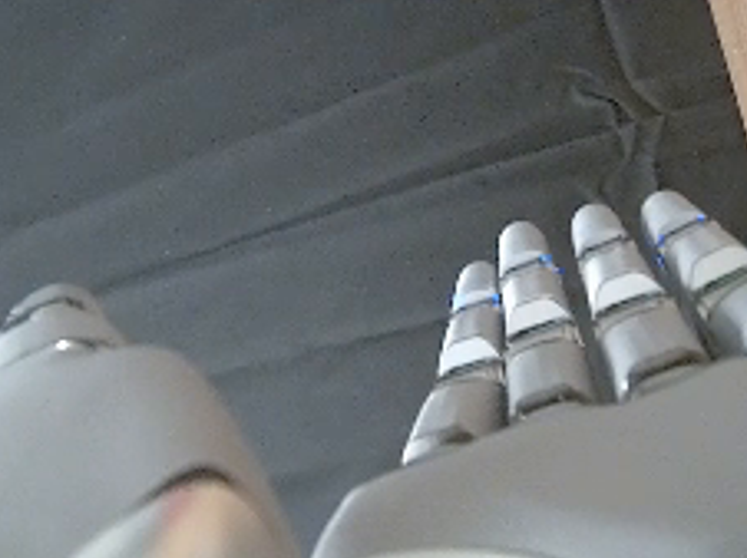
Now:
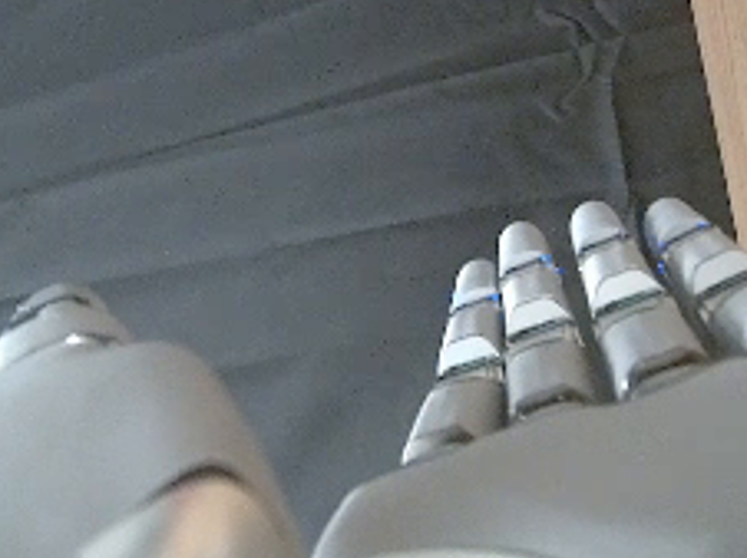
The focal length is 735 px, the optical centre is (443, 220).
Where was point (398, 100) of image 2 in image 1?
[436, 191]
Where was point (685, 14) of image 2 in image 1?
[726, 89]
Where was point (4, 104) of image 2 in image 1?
[43, 214]
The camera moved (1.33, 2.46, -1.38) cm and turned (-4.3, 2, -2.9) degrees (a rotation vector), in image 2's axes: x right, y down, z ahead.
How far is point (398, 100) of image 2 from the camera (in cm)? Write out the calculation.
Same point in image 1: (436, 191)
Lens distortion: small, but non-square pixels can throw off triangulation
Depth ≈ 61.9 cm
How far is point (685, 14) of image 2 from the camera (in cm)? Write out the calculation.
Same point in image 1: (726, 89)
Lens distortion: small, but non-square pixels can throw off triangulation
Depth ≈ 58.5 cm
